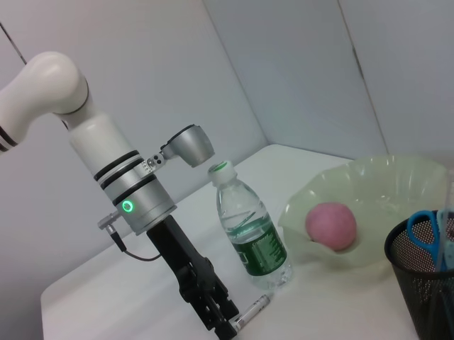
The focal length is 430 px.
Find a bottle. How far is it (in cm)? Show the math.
Position in the image: (246, 222)
Opposite edges: (227, 235), (268, 215)
Size in pixels = sqrt((268 - 227)**2 + (235 - 215)**2) = 46 px
Actual size ~ 5.6 cm
Distance from the camera = focal length * actual size / size in pixels = 430 * 5.6 / 46 = 52.3 cm
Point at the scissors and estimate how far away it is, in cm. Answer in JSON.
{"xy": [430, 248], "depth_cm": 38.0}
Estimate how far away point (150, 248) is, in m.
0.814
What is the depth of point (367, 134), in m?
0.697
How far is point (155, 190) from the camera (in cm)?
46.8
